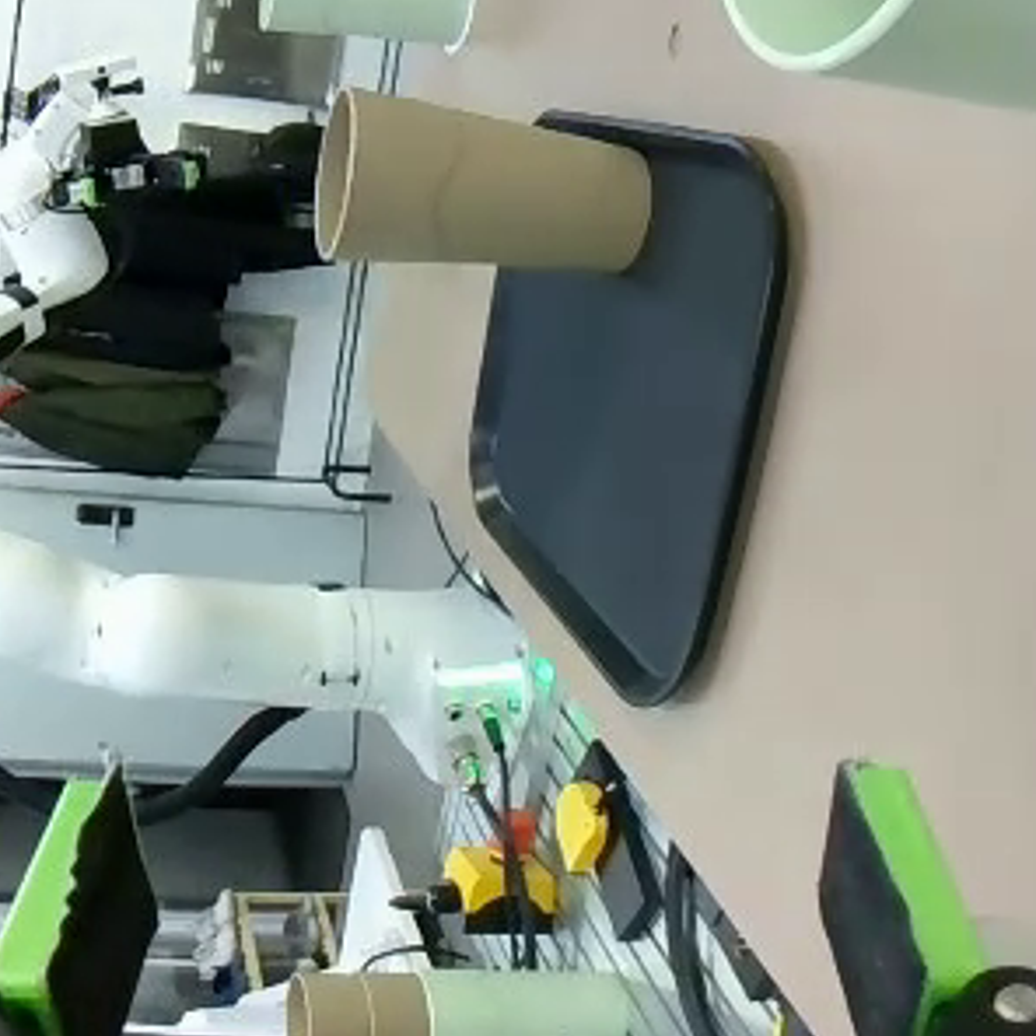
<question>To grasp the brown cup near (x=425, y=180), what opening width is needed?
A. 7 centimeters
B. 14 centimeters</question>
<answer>A</answer>
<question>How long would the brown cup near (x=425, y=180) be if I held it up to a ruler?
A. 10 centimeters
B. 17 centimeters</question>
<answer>B</answer>
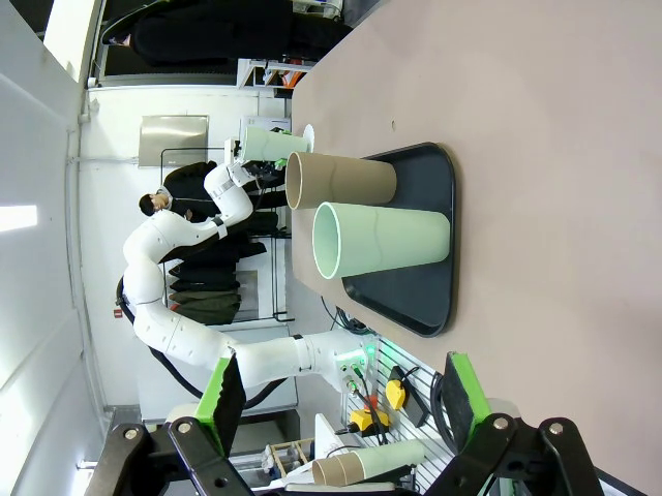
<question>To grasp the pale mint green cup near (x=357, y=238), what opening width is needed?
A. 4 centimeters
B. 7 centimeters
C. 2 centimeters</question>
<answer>B</answer>
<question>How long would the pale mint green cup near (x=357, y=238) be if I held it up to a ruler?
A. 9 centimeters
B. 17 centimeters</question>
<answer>B</answer>
